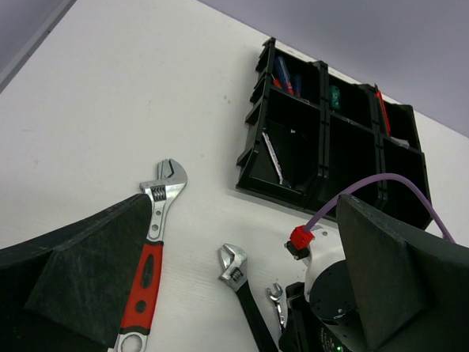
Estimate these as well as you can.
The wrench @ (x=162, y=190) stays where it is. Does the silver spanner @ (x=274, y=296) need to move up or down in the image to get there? Up
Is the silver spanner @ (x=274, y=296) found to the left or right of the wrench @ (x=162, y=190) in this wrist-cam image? Right
